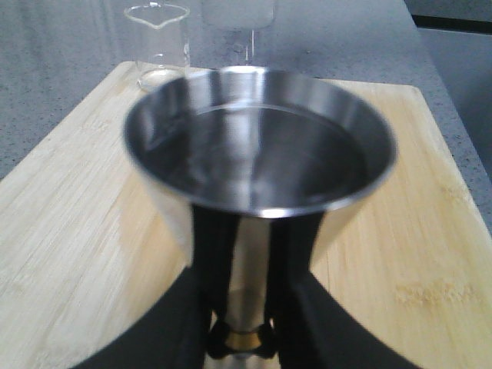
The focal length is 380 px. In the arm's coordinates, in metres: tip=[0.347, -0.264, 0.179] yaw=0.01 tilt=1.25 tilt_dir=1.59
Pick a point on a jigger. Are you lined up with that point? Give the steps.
Jigger: pixel (251, 157)
Going straight down, the gripper lands at: (245, 276)
Gap right in the picture ≈ 0.002 m
Gap up in the picture ≈ 0.020 m
Picture right, in the arm's axes = (cos(yaw), sin(yaw)) = (cos(0.01), sin(0.01)) = (1.000, 0.010)
Picture up, in the arm's axes = (-sin(yaw), cos(yaw)) = (-0.010, 1.000)
Move = gap right × picture right + gap up × picture up = 0.002 × (1.000, 0.010) + 0.020 × (-0.010, 1.000) = (0.002, 0.020) m
Target = tip + move = (0.347, -0.264) + (0.002, 0.020) = (0.349, -0.244) m
Length of the move = √(0.002² + 0.020²) = 0.02010 m
Lined up (within 0.02 m)? 0.02010 ≥ 0.02, so no
